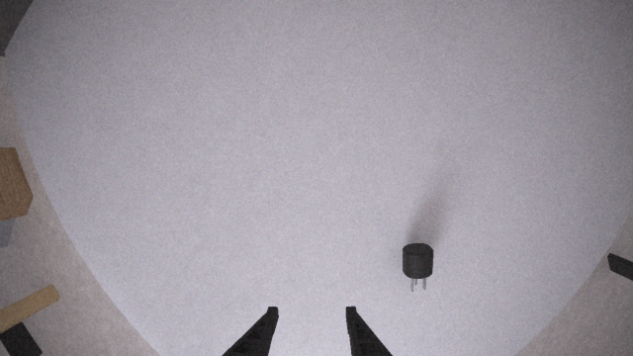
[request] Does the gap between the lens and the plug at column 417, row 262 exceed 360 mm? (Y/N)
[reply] N
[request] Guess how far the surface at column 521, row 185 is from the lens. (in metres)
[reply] approx. 0.246 m
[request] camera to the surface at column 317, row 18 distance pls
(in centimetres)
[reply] approx. 24.4 cm
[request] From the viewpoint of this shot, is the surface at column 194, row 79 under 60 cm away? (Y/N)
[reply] Y
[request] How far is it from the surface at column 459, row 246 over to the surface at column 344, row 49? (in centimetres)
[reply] approx. 22.8 cm
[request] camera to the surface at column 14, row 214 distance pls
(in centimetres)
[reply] approx. 92.4 cm
